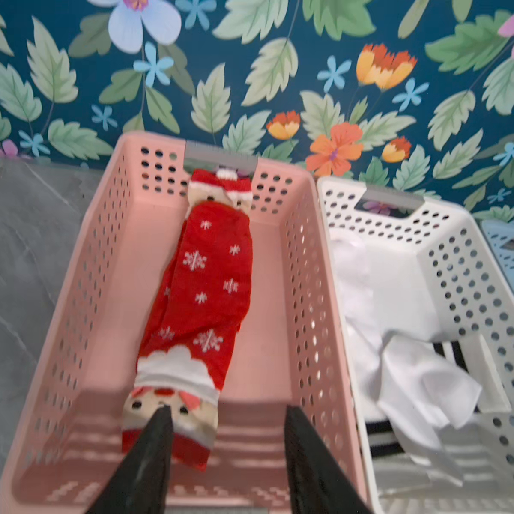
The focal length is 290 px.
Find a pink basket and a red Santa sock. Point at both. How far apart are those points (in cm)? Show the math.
Pink basket: pixel (288, 366), depth ≈ 29.3 cm
Red Santa sock: pixel (202, 298), depth ≈ 28.5 cm
Gap across the image ≈ 10.9 cm
Depth gap = 29.3 − 28.5 = 0.8 cm
Straight-line distance = √(gap across the image² + depth gap²) = √(10.9² + 0.8²) = 10.9 cm
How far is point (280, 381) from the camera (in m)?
0.284
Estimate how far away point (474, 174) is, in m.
0.415
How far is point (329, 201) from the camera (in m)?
0.348
